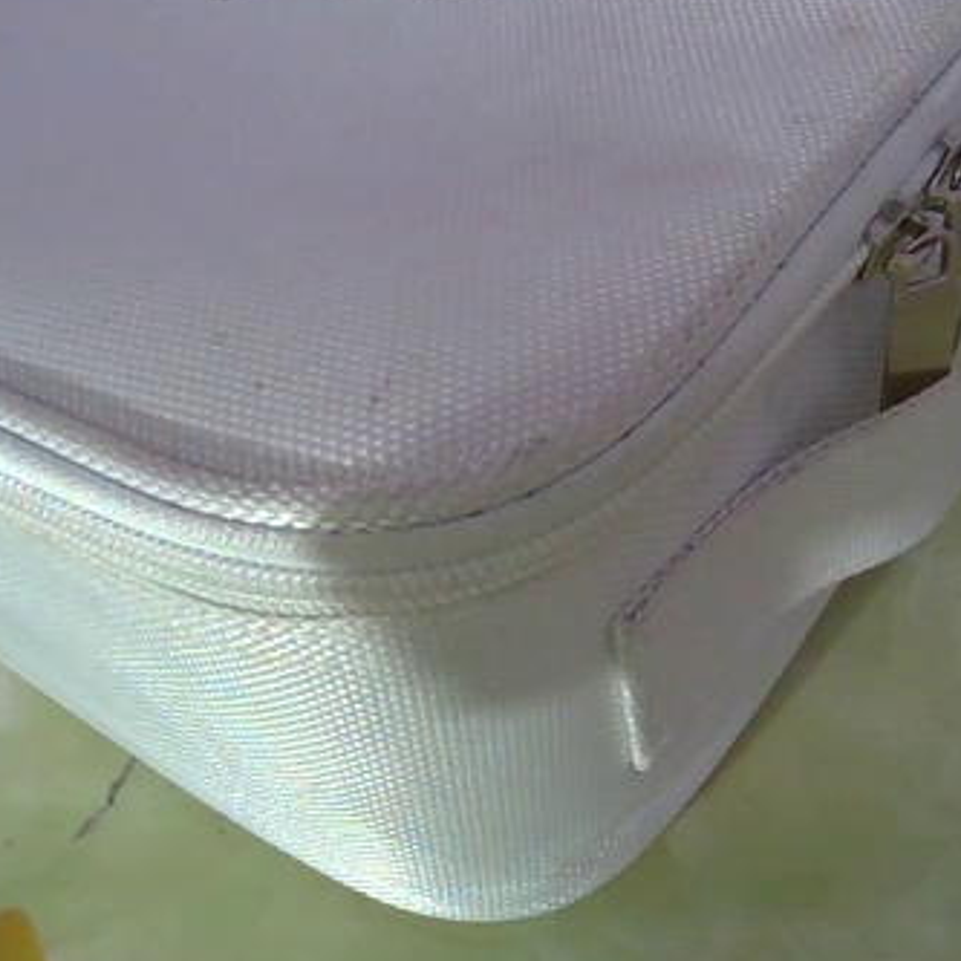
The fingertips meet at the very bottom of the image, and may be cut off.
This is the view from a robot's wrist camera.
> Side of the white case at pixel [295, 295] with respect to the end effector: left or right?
left
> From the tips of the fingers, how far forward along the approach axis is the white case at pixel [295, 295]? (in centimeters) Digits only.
6.0
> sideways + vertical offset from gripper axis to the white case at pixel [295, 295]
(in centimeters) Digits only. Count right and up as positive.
-3.5, 4.0
